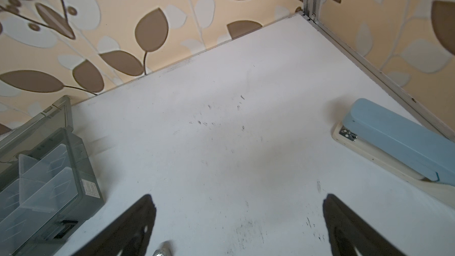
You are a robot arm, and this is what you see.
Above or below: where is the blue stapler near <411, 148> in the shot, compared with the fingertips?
Above.
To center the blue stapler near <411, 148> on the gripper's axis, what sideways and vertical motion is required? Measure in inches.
Right 7.3 inches, down 1.2 inches.
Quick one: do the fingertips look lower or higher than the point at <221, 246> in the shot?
Higher.
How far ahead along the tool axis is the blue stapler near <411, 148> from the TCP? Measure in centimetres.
8.5 centimetres.
